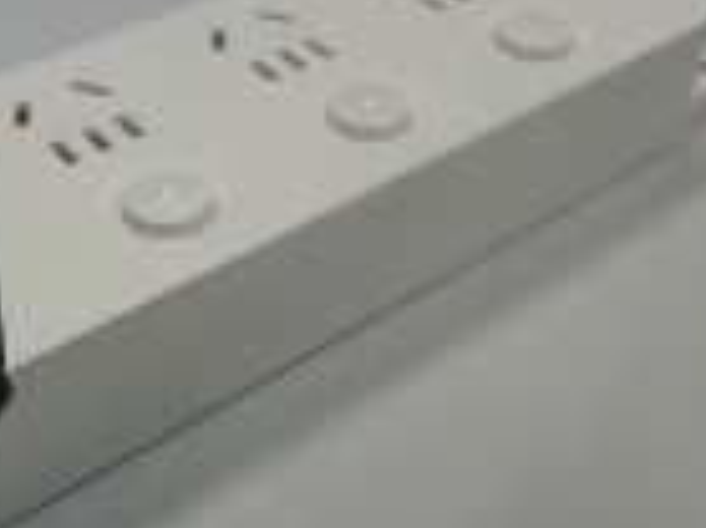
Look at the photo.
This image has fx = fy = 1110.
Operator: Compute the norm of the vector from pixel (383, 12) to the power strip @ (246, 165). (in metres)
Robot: About 0.057 metres, straight-line.
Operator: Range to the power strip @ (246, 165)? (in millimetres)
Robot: Roughly 187 millimetres from the viewpoint.
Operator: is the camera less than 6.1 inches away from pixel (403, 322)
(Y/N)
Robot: N.
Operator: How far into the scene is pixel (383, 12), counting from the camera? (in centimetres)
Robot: Pixel (383, 12) sits about 22.5 centimetres away.
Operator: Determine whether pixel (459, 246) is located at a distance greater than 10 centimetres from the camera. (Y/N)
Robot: Y.
